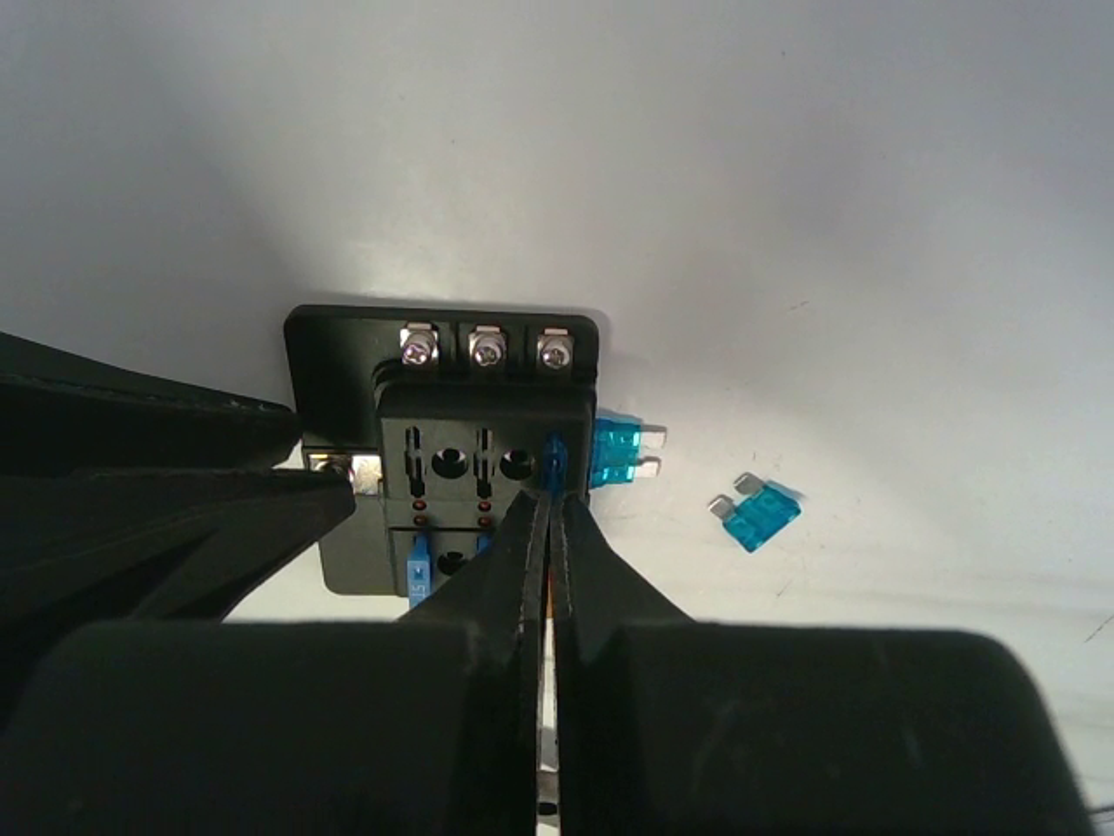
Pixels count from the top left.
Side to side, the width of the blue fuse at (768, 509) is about 17 mm.
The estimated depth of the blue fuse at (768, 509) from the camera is 183 mm.
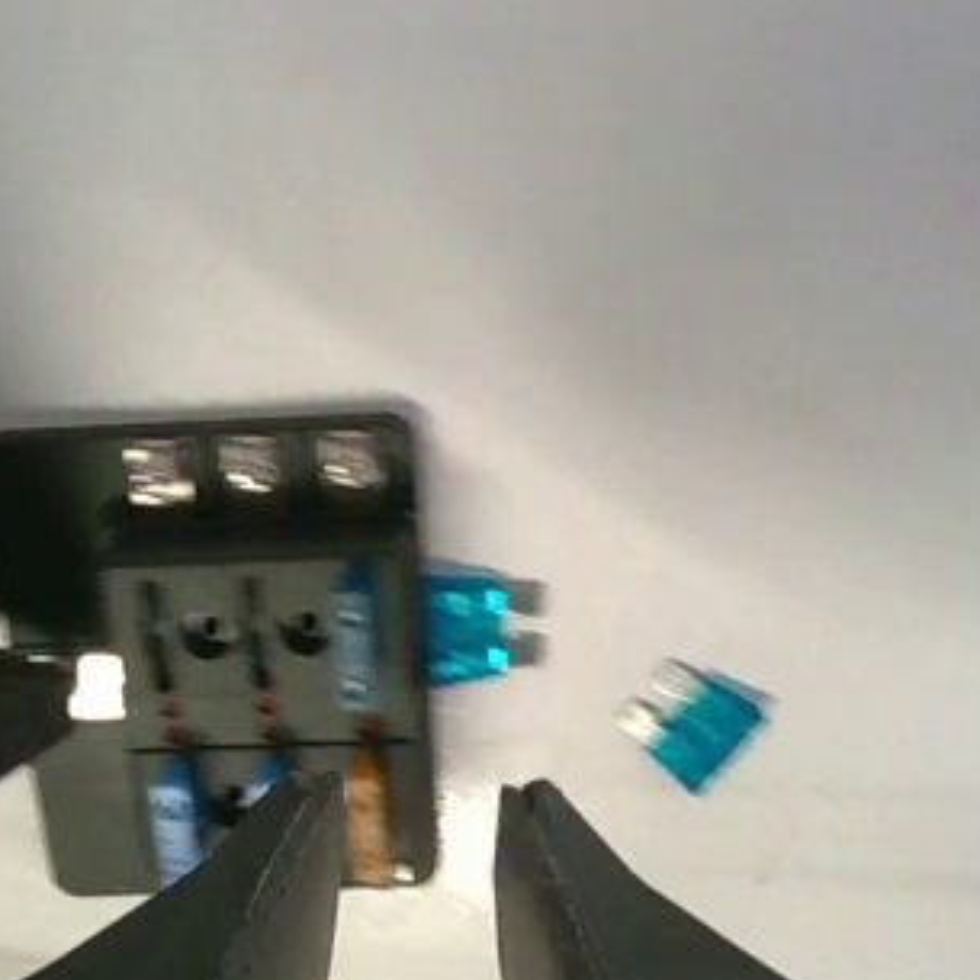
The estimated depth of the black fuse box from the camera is 185 mm.
